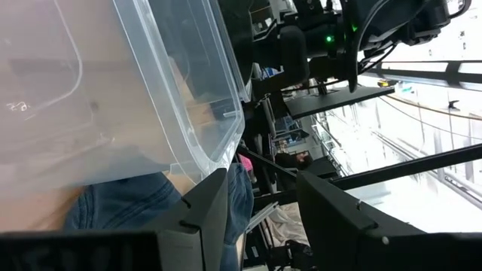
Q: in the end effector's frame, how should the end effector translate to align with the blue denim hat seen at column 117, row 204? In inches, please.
Left by 4.8 in, down by 2.9 in

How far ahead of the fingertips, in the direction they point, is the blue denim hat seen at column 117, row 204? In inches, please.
Roughly 3.4 in

